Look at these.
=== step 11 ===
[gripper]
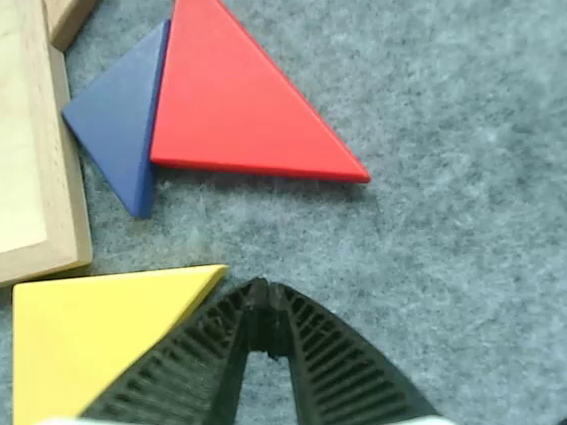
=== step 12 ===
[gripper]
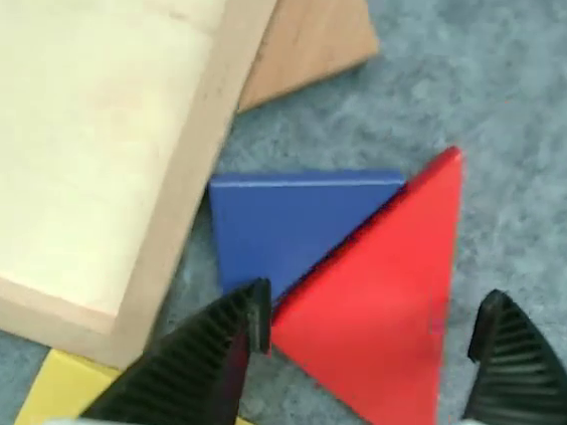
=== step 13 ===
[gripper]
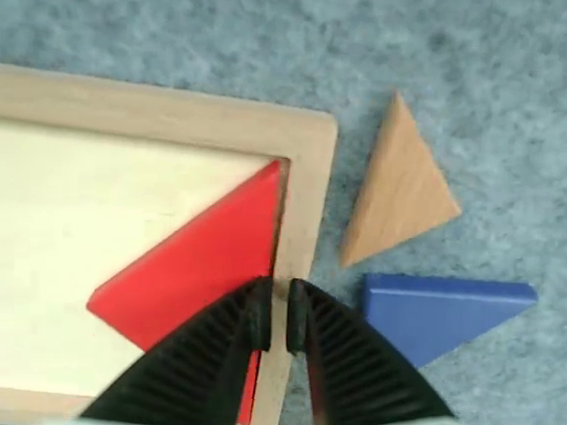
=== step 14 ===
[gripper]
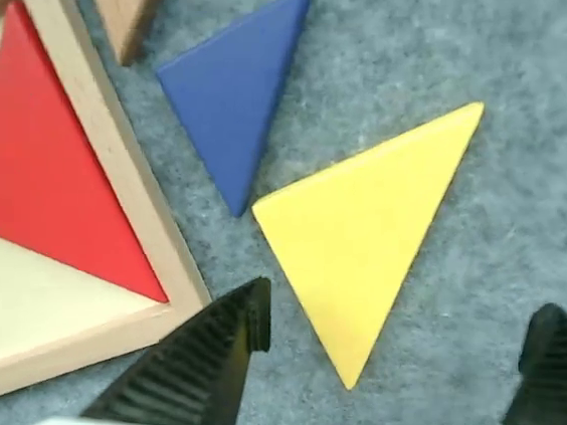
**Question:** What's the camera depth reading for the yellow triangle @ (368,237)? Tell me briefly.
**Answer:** Estimated at 12.9 centimeters.

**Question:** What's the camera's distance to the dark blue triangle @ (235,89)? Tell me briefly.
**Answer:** Approximately 12.2 centimeters.

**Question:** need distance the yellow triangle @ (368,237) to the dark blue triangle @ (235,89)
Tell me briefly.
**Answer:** Approximately 5.5 centimeters.

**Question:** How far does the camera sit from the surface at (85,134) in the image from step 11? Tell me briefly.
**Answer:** Roughly 14.7 centimeters from the viewpoint.

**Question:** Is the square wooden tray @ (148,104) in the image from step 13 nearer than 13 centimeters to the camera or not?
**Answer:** Yes

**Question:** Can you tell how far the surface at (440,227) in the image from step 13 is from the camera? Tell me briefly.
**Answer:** About 12.1 centimeters.

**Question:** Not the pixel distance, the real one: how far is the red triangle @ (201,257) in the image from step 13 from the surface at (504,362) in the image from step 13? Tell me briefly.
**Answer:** Around 10.3 centimeters.

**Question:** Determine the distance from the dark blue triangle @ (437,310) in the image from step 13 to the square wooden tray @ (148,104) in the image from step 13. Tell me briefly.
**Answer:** I'd say 9.1 centimeters.

